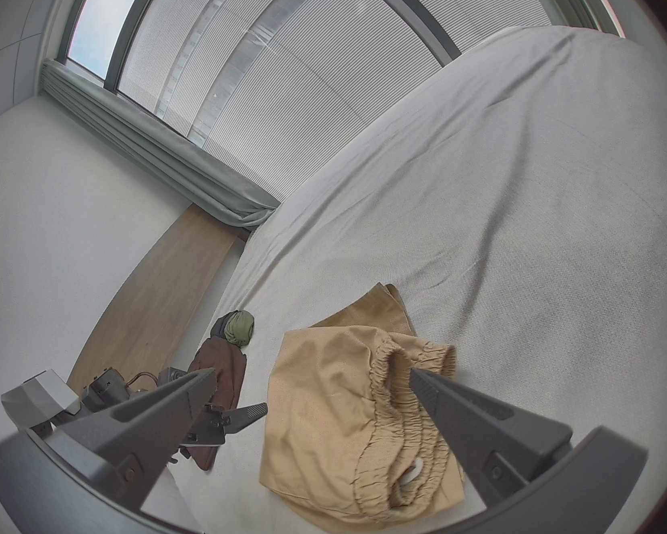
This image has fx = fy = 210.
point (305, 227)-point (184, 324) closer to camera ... point (305, 227)
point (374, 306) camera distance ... 25.9cm
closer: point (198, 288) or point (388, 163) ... point (388, 163)
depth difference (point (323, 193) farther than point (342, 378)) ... 55.0cm
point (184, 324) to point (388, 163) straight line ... 110.2cm
